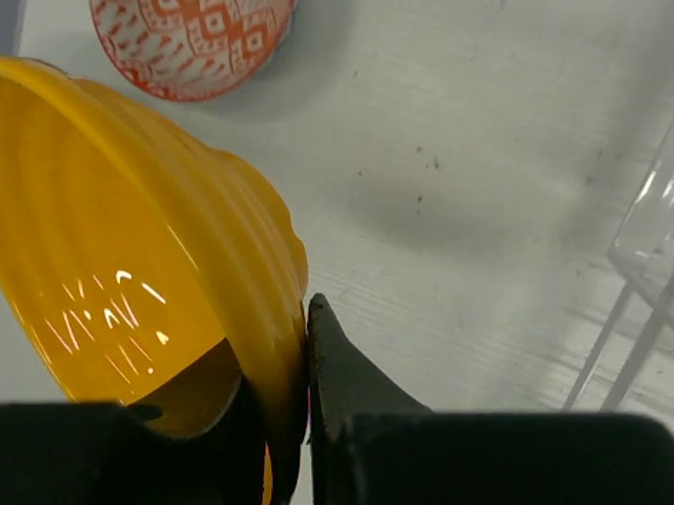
the orange-yellow bowl located at (123,226) vs the counter located at (464,113) farther: The counter
pixel (326,92) camera distance: 30.9cm
camera depth of pixel (613,343): 28.0cm
distance from camera to pixel (179,19): 29.5cm
